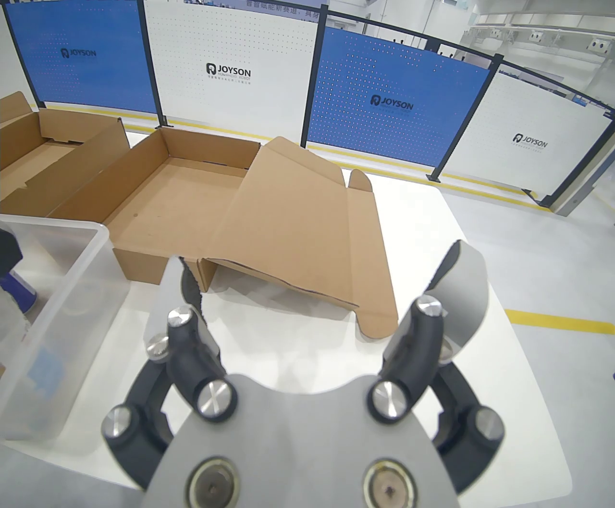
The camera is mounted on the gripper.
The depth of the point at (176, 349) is 7 cm.
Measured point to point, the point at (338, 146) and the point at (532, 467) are 252 cm apart.
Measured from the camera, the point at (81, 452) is 17 cm away.
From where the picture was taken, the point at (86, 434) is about 18 cm away.
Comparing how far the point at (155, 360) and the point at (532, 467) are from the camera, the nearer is the point at (155, 360).
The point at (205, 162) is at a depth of 51 cm.
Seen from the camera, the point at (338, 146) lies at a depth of 239 cm.
